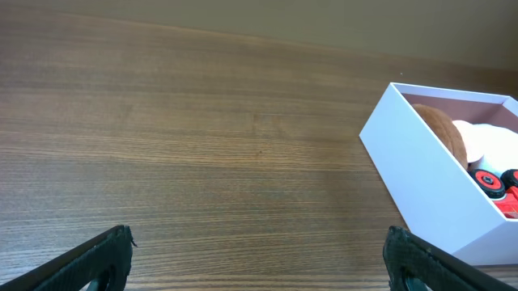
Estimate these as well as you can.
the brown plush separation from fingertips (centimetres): 28.6
